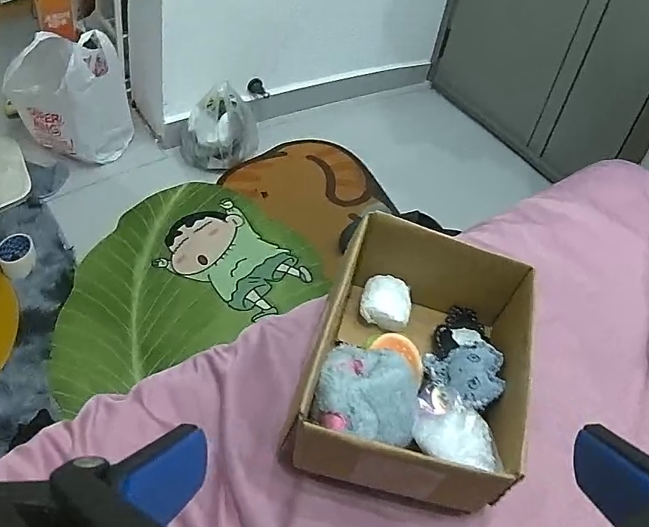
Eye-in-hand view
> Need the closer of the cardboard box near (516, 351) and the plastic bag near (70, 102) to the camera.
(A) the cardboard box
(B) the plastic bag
A
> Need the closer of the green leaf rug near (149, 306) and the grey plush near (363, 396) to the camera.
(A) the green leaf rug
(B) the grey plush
B
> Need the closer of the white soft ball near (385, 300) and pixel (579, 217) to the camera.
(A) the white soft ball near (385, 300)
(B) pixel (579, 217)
A
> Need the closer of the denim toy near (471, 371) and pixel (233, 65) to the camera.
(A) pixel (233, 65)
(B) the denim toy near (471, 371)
B
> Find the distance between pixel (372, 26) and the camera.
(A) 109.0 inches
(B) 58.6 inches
B
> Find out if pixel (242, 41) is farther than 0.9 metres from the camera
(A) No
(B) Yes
B
